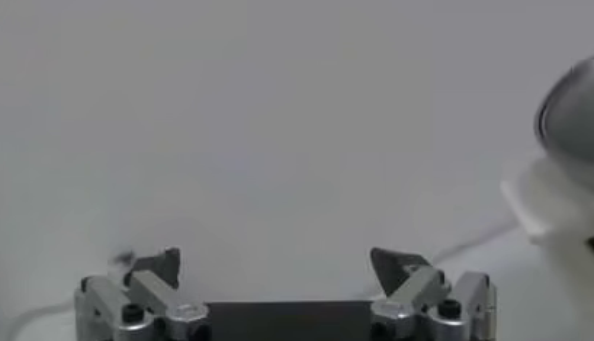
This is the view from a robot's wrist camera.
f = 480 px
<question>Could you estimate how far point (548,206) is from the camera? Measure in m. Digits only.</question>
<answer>0.296</answer>
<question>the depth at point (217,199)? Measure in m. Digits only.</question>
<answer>0.658</answer>
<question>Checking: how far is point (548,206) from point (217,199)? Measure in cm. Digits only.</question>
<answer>44.5</answer>
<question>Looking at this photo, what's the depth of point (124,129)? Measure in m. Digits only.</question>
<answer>0.633</answer>
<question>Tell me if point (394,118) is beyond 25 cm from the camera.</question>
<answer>Yes</answer>
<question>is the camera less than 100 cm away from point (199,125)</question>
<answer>Yes</answer>
